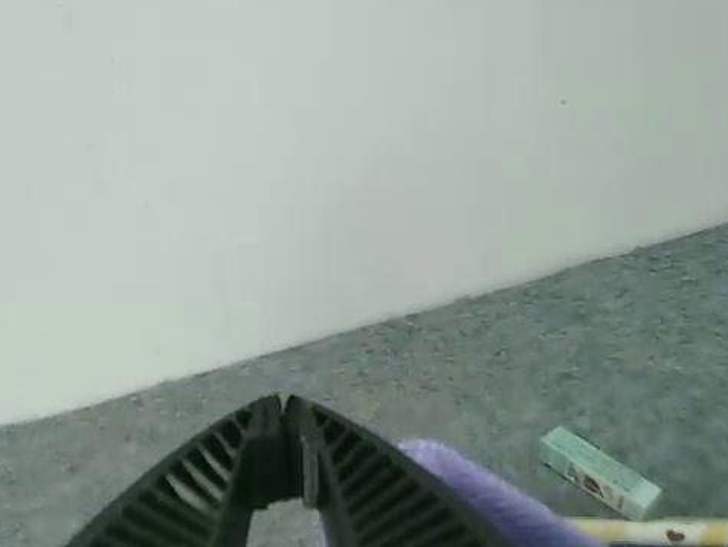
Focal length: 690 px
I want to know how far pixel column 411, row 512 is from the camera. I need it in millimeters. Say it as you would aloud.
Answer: Ninety-six millimetres
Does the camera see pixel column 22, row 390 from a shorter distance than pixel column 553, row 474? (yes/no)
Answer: No
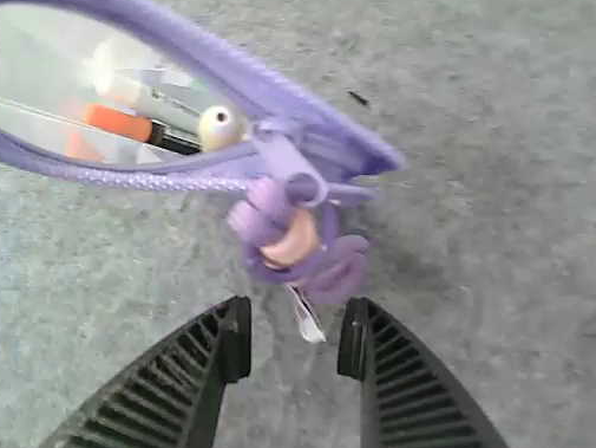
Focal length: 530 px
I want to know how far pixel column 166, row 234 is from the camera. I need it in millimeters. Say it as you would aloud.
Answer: Three hundred twenty-seven millimetres
